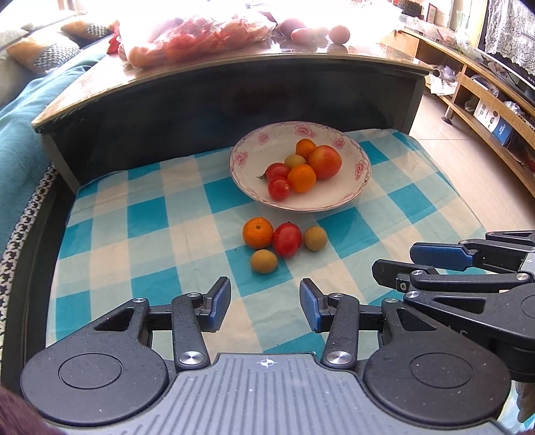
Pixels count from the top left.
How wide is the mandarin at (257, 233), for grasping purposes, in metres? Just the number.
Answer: 0.033
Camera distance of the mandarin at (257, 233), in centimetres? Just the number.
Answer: 25.5
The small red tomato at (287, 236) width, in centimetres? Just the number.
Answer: 3.0
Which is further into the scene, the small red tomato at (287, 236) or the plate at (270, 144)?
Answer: plate
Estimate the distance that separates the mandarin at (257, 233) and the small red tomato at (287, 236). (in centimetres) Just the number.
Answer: 3.1
